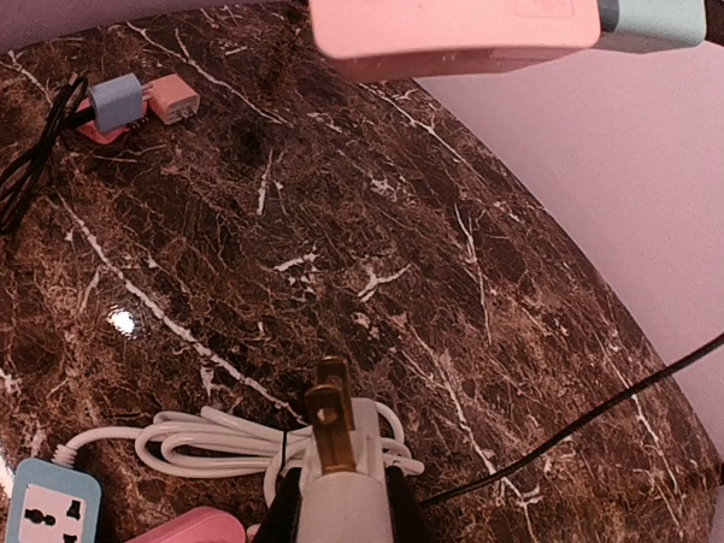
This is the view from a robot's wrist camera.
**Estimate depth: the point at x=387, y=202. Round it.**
About 41 cm from the camera.

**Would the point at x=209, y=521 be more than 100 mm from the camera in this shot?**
yes

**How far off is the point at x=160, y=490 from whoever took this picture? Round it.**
Its depth is about 20 cm.

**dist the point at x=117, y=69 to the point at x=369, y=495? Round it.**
approx 48 cm

